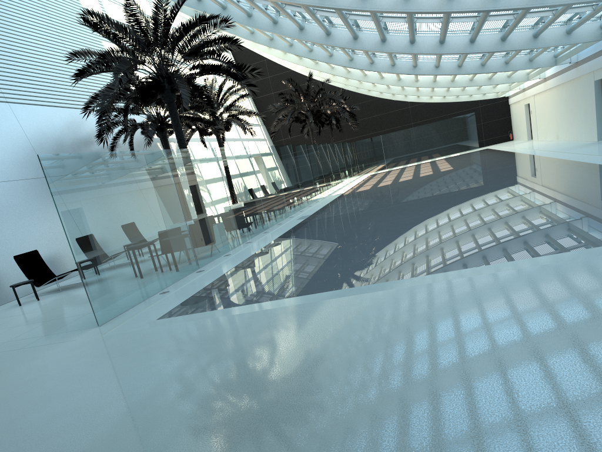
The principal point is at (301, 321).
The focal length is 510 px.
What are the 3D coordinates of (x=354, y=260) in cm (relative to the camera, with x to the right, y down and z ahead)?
(92, -104, 875)

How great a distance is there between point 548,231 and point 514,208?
279 centimetres

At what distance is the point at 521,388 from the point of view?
3.27 m

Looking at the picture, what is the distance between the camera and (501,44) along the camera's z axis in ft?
54.2

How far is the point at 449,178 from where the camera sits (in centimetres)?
2012

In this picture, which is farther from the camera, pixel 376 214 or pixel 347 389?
pixel 376 214

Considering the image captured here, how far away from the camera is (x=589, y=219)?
301 inches

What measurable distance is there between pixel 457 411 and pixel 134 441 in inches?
91.5

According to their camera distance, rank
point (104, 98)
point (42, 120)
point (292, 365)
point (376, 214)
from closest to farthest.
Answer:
point (292, 365) → point (104, 98) → point (376, 214) → point (42, 120)

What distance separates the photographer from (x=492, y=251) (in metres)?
7.16

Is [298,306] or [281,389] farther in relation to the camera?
[298,306]

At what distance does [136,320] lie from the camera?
803 cm

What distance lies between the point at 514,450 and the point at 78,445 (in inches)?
124

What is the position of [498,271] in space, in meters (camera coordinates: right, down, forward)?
(2.33, -0.60, 6.06)

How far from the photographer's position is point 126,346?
6.54 metres

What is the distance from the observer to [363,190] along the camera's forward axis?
24.9m

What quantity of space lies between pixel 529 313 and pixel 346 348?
162 cm

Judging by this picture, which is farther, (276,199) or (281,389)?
(276,199)

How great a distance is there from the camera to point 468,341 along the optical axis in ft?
13.8

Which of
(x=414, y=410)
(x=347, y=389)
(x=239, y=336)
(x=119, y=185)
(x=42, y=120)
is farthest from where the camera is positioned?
(x=42, y=120)

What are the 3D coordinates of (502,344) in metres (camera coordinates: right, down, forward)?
(1.57, 0.18, 4.00)

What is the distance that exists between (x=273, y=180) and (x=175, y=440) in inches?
615

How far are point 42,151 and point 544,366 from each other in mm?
18086
